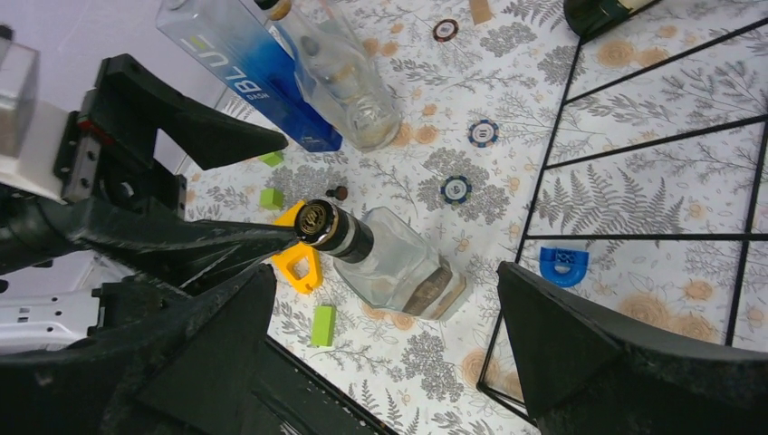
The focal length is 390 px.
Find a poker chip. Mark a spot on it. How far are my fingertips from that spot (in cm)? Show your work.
Where the fingertips would meet: at (385, 270), depth ≈ 14.9 cm
Poker chip: at (484, 130), depth ≈ 51.0 cm
Ahead = object depth − fingertip depth = 51.0 − 14.9 = 36.1 cm
Right of the fingertips ≈ 12.6 cm
Down from the fingertips ≈ -13.7 cm
Distance = √(ahead² + right² + down²) = √(36.1² + 12.6² + (-13.7)²) = 40.6 cm
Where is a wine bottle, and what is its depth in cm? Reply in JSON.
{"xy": [582, 20], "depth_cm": 45.7}
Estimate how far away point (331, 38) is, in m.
0.436
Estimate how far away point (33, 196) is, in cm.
23.3
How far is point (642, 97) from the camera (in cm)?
44.9
